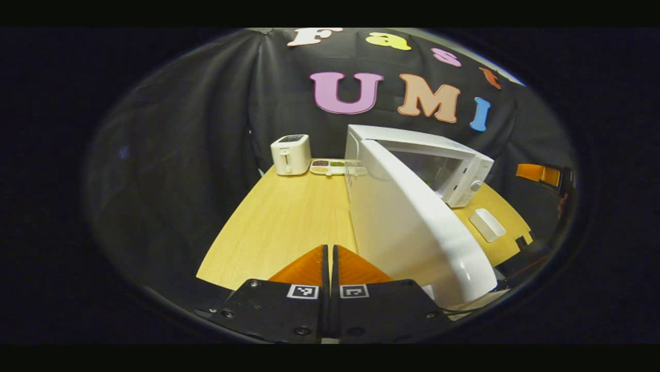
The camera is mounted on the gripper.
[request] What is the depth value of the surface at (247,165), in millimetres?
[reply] It's roughly 785 mm from the lens.
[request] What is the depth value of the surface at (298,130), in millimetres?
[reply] It's roughly 760 mm from the lens.
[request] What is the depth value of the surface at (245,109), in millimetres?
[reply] It's roughly 650 mm from the lens.
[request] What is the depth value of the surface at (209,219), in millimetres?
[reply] It's roughly 542 mm from the lens.
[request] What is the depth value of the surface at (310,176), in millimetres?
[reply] It's roughly 623 mm from the lens.
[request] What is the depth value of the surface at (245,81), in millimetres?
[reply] It's roughly 559 mm from the lens.
